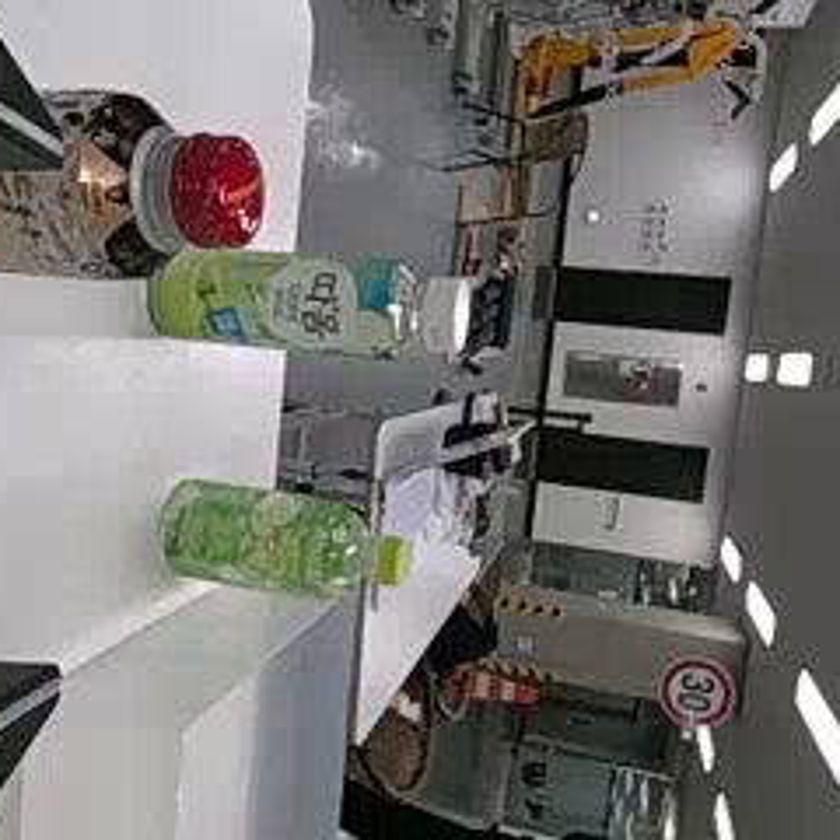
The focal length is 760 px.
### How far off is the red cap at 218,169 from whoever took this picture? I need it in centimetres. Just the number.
24.5

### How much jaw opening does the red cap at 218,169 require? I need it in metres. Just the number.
0.031

